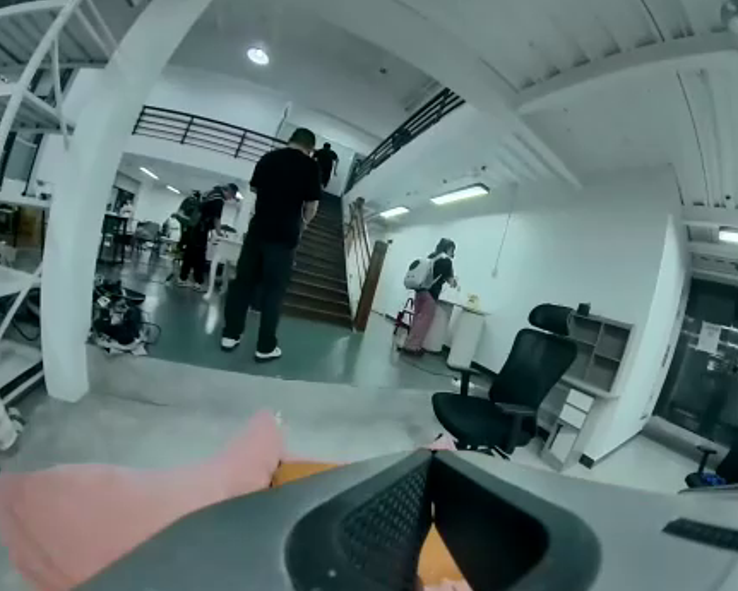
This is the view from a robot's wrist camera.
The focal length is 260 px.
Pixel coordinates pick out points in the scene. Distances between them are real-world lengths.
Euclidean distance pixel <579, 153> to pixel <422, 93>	17.1 ft
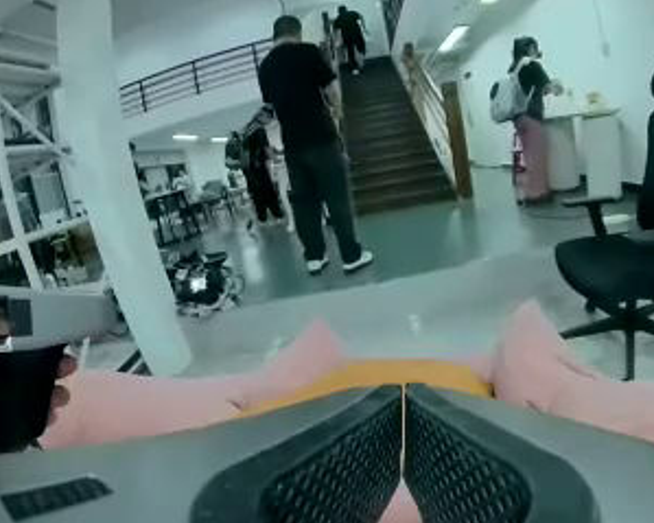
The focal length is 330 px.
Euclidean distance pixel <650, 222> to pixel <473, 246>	3.5 ft
